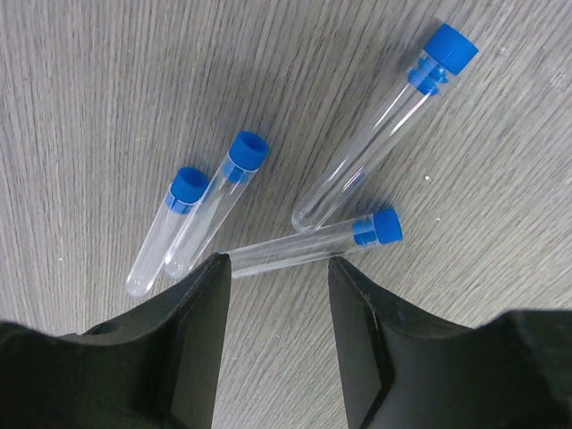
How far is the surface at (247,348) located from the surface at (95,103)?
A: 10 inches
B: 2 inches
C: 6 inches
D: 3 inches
C
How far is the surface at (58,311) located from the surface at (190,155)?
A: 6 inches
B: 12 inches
A
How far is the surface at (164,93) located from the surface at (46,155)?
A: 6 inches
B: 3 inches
B
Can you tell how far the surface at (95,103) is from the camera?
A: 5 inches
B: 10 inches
A
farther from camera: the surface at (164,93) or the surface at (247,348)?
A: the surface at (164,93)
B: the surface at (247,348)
B
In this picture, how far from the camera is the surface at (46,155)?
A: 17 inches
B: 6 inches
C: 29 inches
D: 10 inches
B
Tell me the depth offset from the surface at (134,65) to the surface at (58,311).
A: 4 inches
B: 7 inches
A
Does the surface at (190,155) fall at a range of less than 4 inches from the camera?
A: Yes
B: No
B
